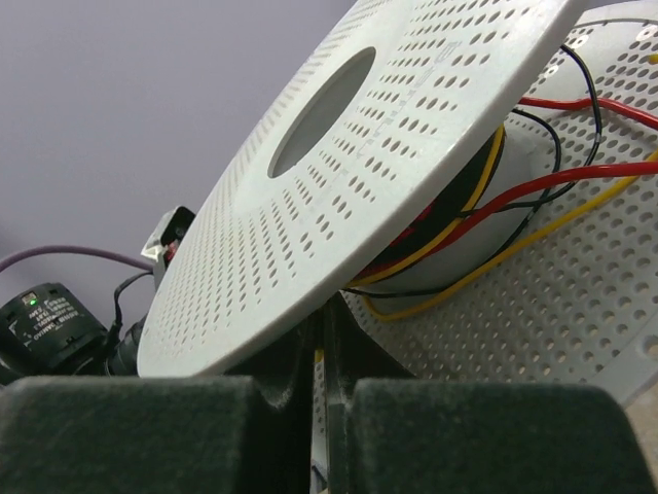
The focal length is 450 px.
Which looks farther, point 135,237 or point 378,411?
point 135,237

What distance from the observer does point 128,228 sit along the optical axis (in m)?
0.618

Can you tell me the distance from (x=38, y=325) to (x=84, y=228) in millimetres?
389

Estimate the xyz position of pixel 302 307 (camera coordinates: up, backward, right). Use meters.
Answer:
(-0.011, -0.084, -0.005)

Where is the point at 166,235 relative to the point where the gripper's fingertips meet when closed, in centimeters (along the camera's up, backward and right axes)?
(2.6, -18.4, -11.9)

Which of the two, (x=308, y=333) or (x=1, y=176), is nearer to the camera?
(x=308, y=333)

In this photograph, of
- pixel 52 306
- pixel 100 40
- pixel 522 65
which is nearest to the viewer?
pixel 522 65

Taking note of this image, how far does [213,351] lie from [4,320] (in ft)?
0.782

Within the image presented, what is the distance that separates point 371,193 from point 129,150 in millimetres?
596

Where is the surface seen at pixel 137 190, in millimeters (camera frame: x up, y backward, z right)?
(77, -610, -264)

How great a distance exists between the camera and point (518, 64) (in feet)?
0.236

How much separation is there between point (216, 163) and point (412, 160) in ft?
1.868

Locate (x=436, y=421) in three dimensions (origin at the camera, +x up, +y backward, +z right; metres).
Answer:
(-0.013, -0.032, 0.008)

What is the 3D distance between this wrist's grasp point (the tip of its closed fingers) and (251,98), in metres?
0.516

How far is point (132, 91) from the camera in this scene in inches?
23.13

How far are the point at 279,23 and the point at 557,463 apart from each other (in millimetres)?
647

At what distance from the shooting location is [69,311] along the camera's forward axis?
28.1 cm

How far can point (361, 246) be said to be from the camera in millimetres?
78

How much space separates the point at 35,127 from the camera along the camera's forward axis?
1.908 feet

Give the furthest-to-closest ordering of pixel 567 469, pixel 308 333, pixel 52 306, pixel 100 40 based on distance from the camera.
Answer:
pixel 100 40
pixel 52 306
pixel 308 333
pixel 567 469

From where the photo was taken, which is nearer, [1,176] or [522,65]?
[522,65]

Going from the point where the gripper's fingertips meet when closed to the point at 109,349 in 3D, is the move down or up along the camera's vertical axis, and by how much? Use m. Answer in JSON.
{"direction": "down", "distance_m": 0.048}

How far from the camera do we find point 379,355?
0.299 feet

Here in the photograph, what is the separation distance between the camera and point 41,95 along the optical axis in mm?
576

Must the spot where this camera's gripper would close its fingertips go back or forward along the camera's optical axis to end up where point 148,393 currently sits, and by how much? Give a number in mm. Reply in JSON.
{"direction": "back", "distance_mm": 116}

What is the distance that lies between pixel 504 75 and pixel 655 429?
1.699 feet

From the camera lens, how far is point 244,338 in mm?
90
